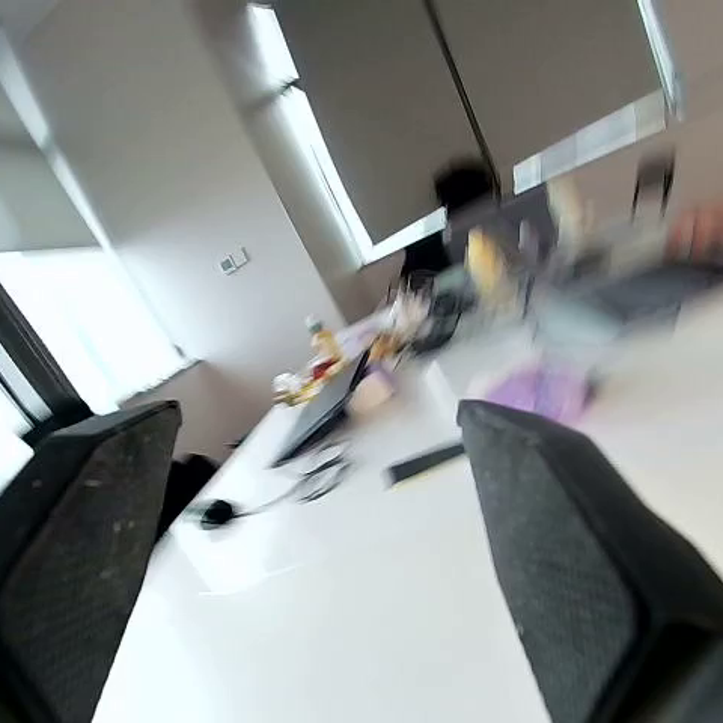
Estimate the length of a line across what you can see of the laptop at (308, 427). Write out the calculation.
Actual size ≈ 25.1 cm
Edges: (273, 463), (363, 373)
Apparent size = √((363 − 273)² + (463 − 373)²) = 127 px
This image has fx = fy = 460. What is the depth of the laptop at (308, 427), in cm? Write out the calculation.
Depth = focal length × actual size ÷ apparent size = 460 × 25.1 ÷ 127 = 90.9 cm
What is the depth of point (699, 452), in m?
0.376
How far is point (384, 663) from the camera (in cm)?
34.7
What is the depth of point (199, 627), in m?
0.521
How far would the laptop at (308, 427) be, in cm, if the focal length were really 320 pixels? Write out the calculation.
Depth = focal length × actual size ÷ apparent size = 320 × 25.1 ÷ 127 = 63.2 cm
